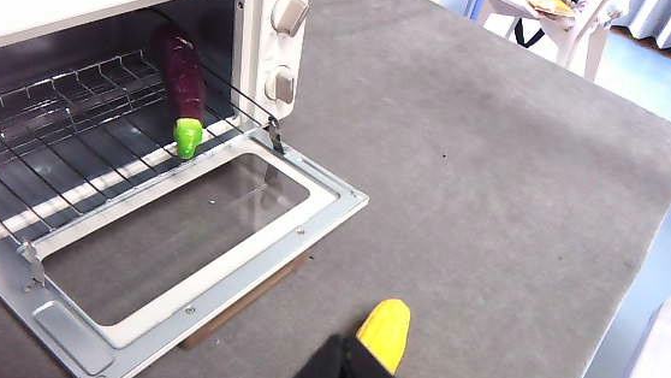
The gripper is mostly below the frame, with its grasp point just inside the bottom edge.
Operator: What distance is the eggplant at column 185, row 81 from the robot's fingertips? Roughly is fine.
Robot: About 43 cm straight-line.
